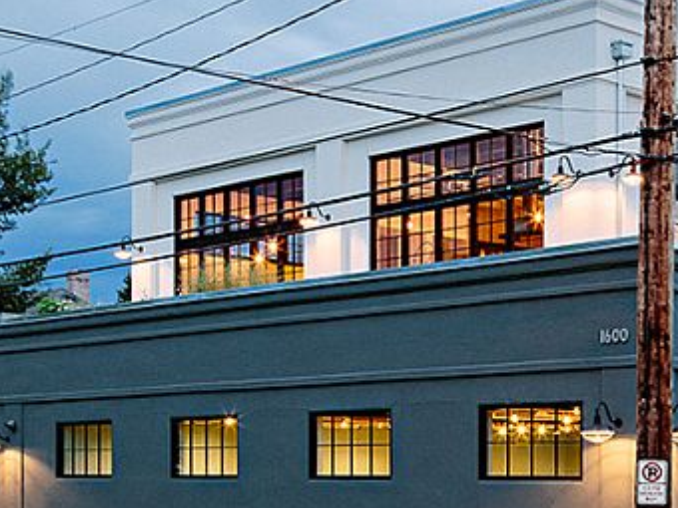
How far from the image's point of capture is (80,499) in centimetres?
2615

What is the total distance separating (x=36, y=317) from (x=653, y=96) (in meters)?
15.4

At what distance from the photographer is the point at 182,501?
24.1 meters

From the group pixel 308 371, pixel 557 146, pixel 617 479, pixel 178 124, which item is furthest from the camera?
pixel 178 124

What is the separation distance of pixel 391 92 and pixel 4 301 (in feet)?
62.7

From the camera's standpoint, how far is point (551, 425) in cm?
1890

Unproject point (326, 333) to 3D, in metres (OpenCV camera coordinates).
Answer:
(-0.17, 1.12, 21.94)

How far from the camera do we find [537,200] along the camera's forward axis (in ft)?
87.5

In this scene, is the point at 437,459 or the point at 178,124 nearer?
the point at 437,459

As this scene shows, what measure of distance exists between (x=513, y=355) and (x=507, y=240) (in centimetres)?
768

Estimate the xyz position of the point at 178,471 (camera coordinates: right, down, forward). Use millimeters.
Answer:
(-2464, 3371, 24363)

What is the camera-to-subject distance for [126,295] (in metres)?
45.2

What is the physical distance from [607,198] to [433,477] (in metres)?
7.85

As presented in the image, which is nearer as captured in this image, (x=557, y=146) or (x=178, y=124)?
(x=557, y=146)

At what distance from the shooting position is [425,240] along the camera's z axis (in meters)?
28.3

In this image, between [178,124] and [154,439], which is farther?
[178,124]

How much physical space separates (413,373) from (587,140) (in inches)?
278

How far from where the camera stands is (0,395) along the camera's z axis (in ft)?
92.8

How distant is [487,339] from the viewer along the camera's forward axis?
19552mm

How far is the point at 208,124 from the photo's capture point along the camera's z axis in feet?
111

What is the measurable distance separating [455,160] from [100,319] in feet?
23.3

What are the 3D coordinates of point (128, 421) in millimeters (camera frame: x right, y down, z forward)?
(-3356, 2696, 25356)

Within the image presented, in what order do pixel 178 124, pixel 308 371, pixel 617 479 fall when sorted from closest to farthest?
pixel 617 479 → pixel 308 371 → pixel 178 124
